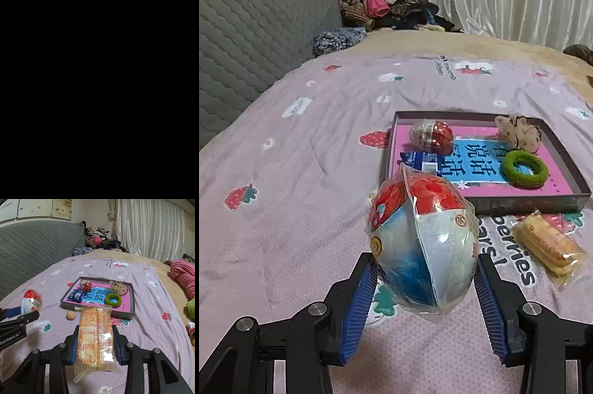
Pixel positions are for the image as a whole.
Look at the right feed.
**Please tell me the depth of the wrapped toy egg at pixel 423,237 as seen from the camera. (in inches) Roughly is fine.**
Depth: 4 inches.

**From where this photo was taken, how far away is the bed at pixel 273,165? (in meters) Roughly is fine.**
Estimated at 0.38 meters.

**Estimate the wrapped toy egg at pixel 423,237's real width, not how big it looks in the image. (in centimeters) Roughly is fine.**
5 centimeters wide.

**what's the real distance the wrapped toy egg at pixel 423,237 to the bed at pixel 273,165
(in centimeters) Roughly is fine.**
It's about 39 centimeters.

